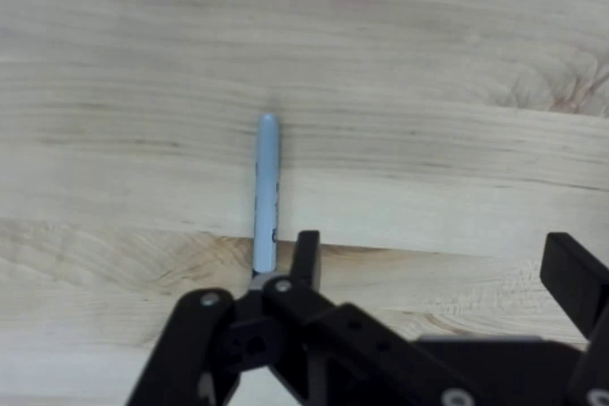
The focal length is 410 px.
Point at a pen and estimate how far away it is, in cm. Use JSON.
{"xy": [269, 131], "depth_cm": 19.8}
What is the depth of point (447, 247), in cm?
23.5
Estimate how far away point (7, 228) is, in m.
0.221
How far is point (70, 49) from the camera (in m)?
0.189
